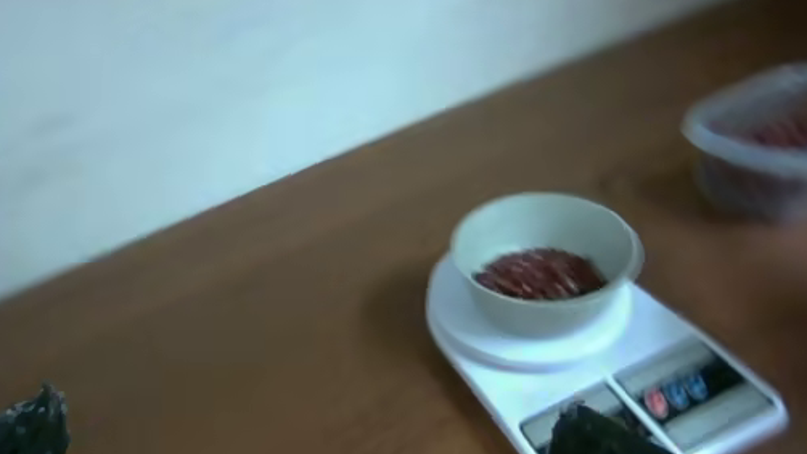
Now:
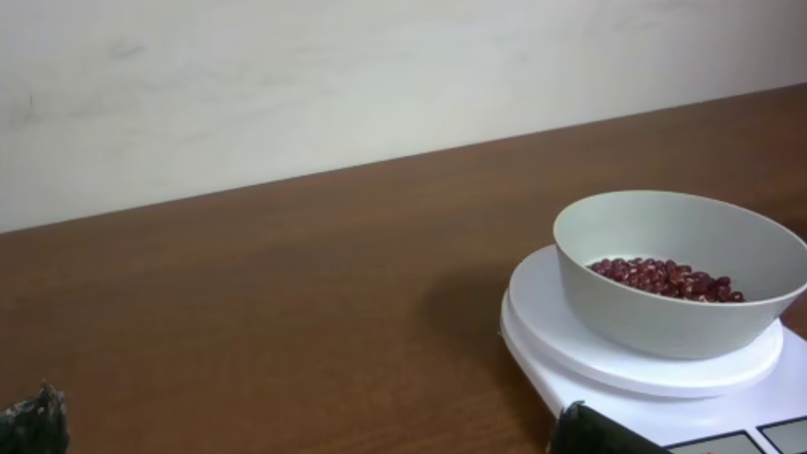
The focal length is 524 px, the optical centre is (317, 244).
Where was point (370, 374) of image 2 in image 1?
[331, 387]
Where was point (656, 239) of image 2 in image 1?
[536, 231]
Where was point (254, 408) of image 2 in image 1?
[244, 437]
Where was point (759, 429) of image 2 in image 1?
[614, 375]
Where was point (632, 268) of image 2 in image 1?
[523, 260]
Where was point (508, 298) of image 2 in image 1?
[429, 302]
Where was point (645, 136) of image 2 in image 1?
[533, 101]
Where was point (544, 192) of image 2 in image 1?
[452, 178]
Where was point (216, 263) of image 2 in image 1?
[181, 306]
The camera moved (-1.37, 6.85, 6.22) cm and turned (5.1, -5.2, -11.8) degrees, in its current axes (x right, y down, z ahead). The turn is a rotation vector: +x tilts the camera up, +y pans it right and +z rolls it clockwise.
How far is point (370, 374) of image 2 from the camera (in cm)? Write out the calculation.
Match in image 1: (331, 387)
Lens distortion: small
With the camera's turn undone = (331, 387) rotated by (-5.1, 5.2, 11.8) degrees = (344, 444)
Disparity in y = 444 − 374 = 70 px
Pixels from centre = 444 − 244 = 200 px
Depth = (focal length × move down − pixels from centre × move ahead) / disparity = (524 × 6.85 − 200 × 6.22) / 70 = (3589.4 − 1244) / 70 = 2345.4 / 70 = 33.5 cm
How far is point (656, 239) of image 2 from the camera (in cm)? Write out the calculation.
Match in image 1: (536, 231)
Lens distortion: small
With the camera's turn undone = (536, 231) rotated by (-5.1, 5.2, 11.8) degrees = (588, 330)
Disparity in y = 330 − 239 = 91 px
Pixels from centre = 330 − 244 = 86 px
Depth = (focal length × move down − pixels from centre × move ahead) / disparity = (524 × 6.85 − 86 × 6.22) / 91 = (3589.4 − 534.92) / 91 = 3054.48 / 91 = 33.6 cm
